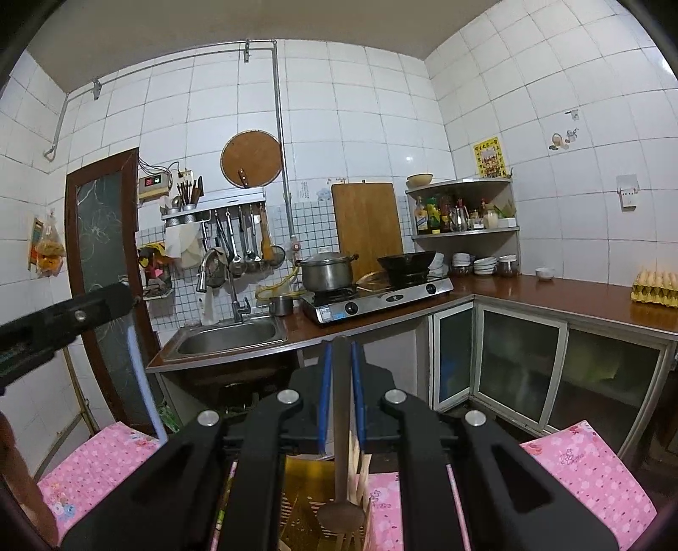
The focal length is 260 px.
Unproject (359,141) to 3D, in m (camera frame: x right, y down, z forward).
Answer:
(0.135, -0.904, 1.551)

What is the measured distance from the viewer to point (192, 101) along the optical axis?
1164 mm

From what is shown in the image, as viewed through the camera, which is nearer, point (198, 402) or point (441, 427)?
point (441, 427)

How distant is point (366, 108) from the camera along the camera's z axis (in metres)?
1.547

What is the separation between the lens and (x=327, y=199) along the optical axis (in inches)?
59.51

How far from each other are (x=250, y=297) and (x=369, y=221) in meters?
0.842

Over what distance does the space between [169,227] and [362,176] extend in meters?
1.181

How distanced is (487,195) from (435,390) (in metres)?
1.286

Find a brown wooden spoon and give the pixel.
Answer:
[340,515]

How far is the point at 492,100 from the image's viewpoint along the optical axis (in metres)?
1.259

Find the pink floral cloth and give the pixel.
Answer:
[593, 471]

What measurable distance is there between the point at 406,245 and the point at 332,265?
0.751 metres

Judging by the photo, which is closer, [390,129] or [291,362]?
[291,362]

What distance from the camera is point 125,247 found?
113.3 centimetres

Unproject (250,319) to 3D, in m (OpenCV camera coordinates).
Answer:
(-0.462, 0.214, 1.294)

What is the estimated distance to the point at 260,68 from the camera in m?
1.273

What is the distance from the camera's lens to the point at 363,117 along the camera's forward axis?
1.547 m

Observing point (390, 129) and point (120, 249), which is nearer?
point (120, 249)

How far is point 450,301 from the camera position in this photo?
115.7 centimetres
